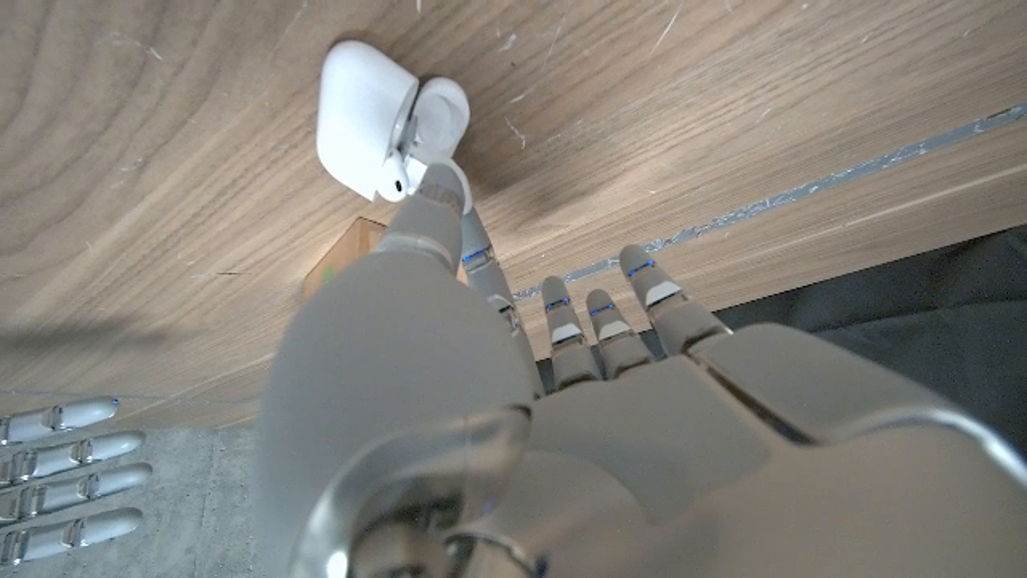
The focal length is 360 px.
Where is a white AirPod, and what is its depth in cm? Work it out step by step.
Pixel: (395, 174)
Endpoints: (355, 190), (405, 70)
Span in the image = √((405 - 355)² + (190 - 70)²) = 130 px
Actual span ≈ 5.2 cm
Distance = focal length × actual span / span in the image = 360 × 5.2 / 130 = 14.4 cm
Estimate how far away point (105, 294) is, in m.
0.24
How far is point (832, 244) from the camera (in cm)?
35.3
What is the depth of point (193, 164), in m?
0.16
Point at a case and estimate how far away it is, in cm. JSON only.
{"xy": [368, 119], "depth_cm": 13.5}
